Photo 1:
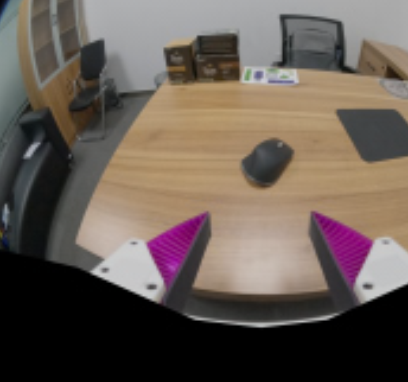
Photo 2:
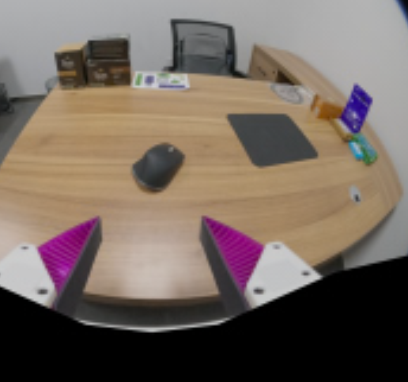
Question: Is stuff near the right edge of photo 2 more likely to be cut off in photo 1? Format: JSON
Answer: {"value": "yes"}

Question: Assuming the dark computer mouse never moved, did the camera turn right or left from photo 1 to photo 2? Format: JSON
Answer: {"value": "right"}

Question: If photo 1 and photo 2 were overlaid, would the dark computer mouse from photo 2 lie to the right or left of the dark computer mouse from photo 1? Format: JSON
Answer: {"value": "left"}

